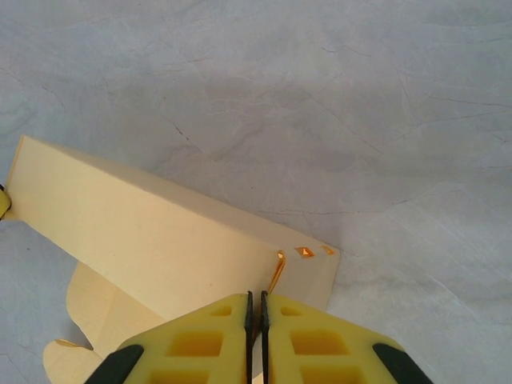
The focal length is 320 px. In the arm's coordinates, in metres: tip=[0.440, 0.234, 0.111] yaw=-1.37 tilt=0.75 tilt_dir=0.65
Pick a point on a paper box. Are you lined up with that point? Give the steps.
Paper box: at (162, 250)
Going straight down, the gripper lands at: (321, 285)
Offset right in the picture ≈ -0.031 m
Offset up in the picture ≈ 0.019 m
Picture right, in the arm's axes = (cos(yaw), sin(yaw)) = (cos(-1.37), sin(-1.37)) = (0.199, -0.980)
Picture up, in the arm's axes = (-sin(yaw), cos(yaw)) = (0.980, 0.199)
Move = offset right × picture right + offset up × picture up = -0.031 × (0.199, -0.980) + 0.019 × (0.980, 0.199) = (0.012, 0.034) m
New position = tip + move = (0.440, 0.234) + (0.012, 0.034) = (0.452, 0.268) m
Length of the move = √(0.012² + 0.034²) = 0.036 m
Lined up (within 0.02 m)? 0.036 ≥ 0.02, so no
